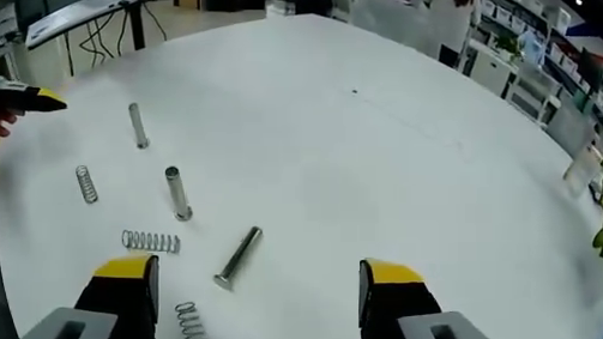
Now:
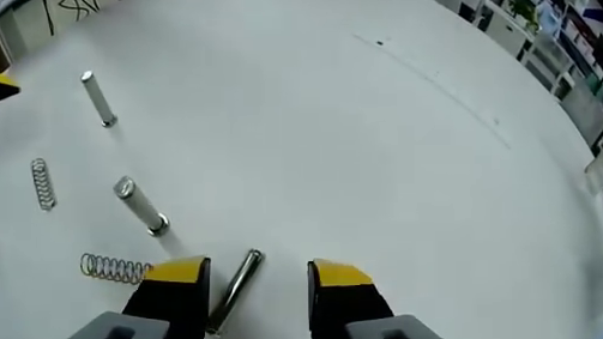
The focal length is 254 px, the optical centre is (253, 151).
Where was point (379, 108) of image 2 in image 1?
[352, 140]
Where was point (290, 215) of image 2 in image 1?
[282, 209]
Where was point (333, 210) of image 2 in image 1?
[314, 206]
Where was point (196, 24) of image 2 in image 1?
[208, 76]
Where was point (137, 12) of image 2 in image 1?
[157, 60]
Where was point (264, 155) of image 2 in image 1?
[263, 170]
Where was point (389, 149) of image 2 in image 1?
[359, 167]
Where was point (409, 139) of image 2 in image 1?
[376, 161]
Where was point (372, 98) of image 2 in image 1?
[347, 133]
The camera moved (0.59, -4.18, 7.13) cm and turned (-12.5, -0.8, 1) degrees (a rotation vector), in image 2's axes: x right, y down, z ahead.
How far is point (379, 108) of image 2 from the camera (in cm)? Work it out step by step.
Match in image 1: (352, 140)
Lens distortion: too large to triangulate
Depth ≈ 23.7 cm
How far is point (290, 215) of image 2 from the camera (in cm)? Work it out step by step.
Match in image 1: (282, 209)
Lens distortion: small
Corrected for the turn = (282, 209) rotated by (12.5, 0.8, -1) degrees = (285, 152)
Shift in y = 152 − 215 = -63 px
Pixels from centre = 152 − 151 = 1 px
Depth = (focal length × move down − pixels from centre × move ahead) ÷ shift = (254 × (-4.18) − 1 × 7.13) ÷ (-63) = (-1061.72 − 7.13) ÷ (-63) = -1068.85 ÷ (-63) = 17.0 cm
